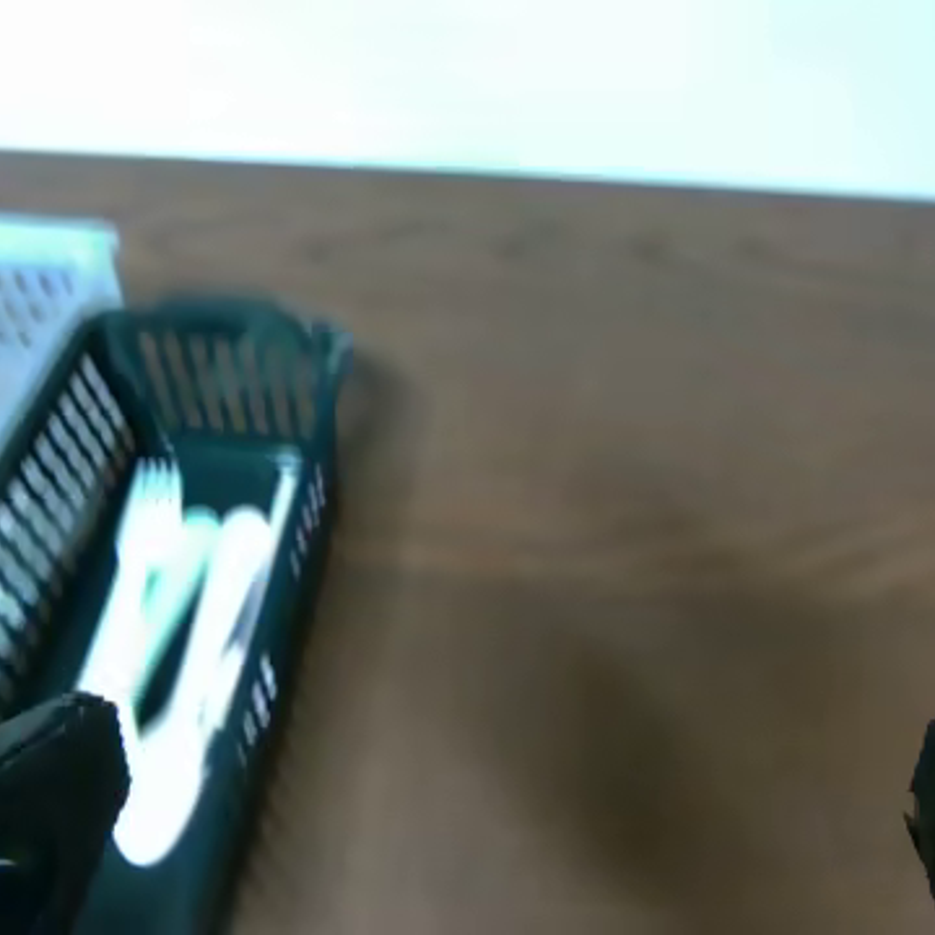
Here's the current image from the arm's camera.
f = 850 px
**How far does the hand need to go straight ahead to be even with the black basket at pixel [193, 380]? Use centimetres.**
32.4 cm

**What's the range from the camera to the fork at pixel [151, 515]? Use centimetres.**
41.4 cm

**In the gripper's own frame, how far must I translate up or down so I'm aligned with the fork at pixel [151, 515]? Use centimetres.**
12.4 cm down

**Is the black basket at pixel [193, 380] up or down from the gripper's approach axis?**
down

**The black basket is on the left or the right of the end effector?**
left

